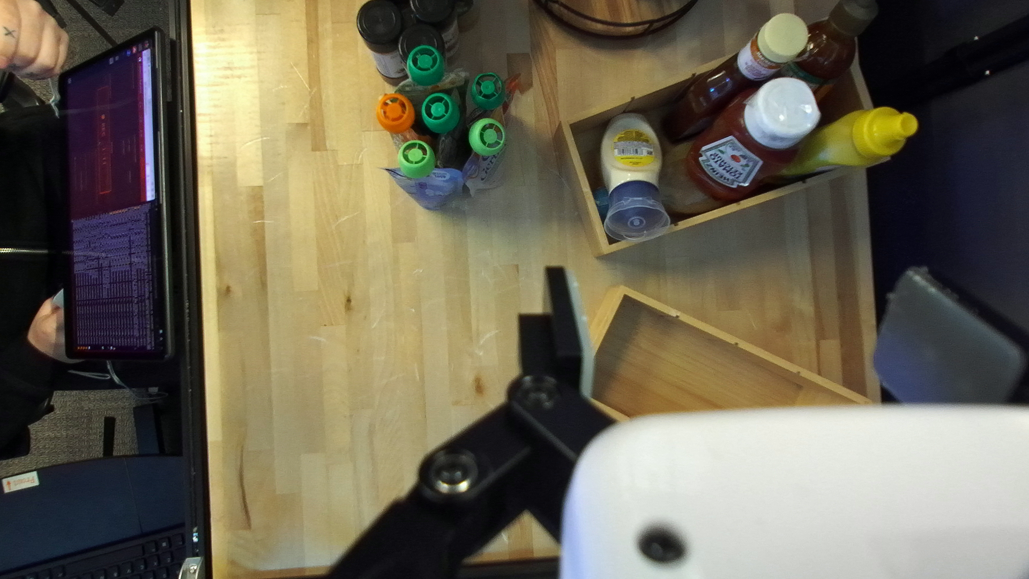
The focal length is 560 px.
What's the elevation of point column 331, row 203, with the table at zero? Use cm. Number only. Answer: 0.0
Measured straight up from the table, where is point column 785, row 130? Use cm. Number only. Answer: 20.5
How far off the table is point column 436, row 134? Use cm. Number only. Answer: 13.4
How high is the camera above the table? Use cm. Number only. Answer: 63.7
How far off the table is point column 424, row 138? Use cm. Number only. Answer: 14.1
